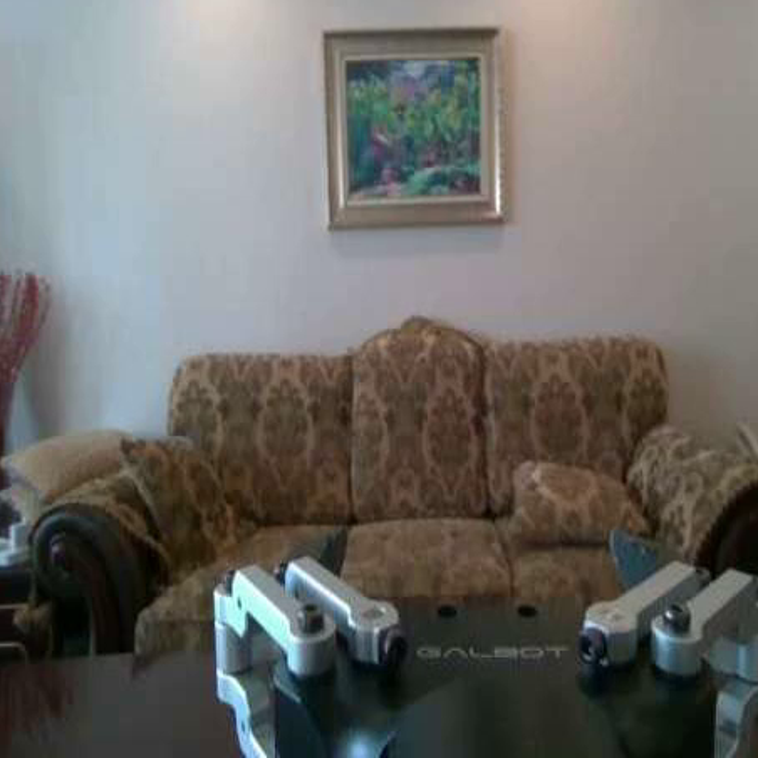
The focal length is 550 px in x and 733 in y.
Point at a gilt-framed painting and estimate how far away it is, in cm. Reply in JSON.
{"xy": [413, 96], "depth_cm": 244.6}
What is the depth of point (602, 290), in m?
2.530
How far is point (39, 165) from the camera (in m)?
2.444
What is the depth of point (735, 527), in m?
1.596
